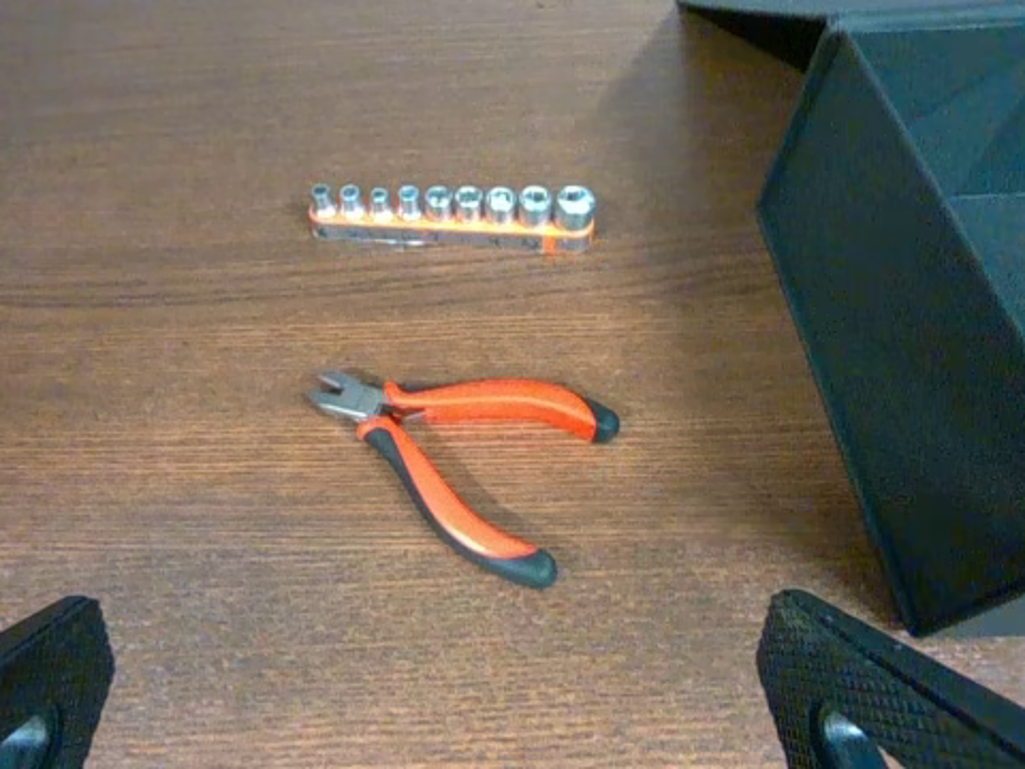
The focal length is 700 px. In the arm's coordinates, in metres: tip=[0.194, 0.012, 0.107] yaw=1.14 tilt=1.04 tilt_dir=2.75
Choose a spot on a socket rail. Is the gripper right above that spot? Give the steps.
Socket rail: at (496, 216)
Where the gripper would land: (463, 739)
Error right in the picture ~ 0.017 m
Error up in the picture ~ 0.191 m
Picture right, in the arm's axes = (cos(yaw), sin(yaw)) = (cos(1.14), sin(1.14)) = (0.418, 0.909)
Picture up, in the arm's axes = (-sin(yaw), cos(yaw)) = (-0.909, 0.418)
Move = error right * picture right + error up * picture up = 0.017 * (0.418, 0.909) + 0.191 * (-0.909, 0.418) = (-0.167, 0.095) m
New position = tip + move = (0.194, 0.012) + (-0.167, 0.095) = (0.027, 0.107) m
Length of the move = sqrt((-0.167)**2 + 0.095**2) = 0.192 m
Lined up (within 0.02 m)? 0.192 >= 0.02, so no
